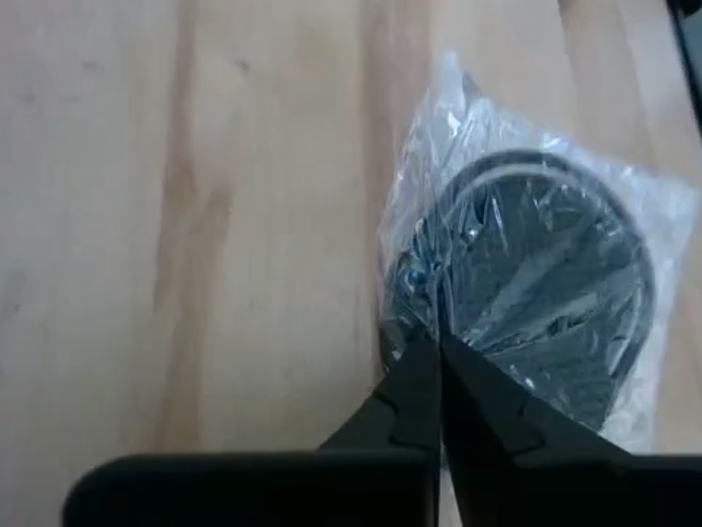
Along the viewing direction, how far away is the surface at column 405, row 73? -> ~136 millimetres.
Along the viewing direction, how far away is the surface at column 688, row 251? -> ~177 millimetres.
Along the viewing direction, how far away is the surface at column 275, row 76? -> ~117 millimetres.
Along the viewing direction, how far away is the surface at column 231, row 218? -> ~102 millimetres.
Along the viewing direction, how far away is the surface at column 31, row 126? -> ~91 millimetres.
Along the viewing direction, how far away is the surface at column 398, row 53? -> ~137 millimetres.
Estimate the real-world distance between the surface at column 275, row 76 and the surface at column 31, row 126. -> ~52 millimetres.
Range to the surface at column 18, row 300? -> ~82 millimetres.
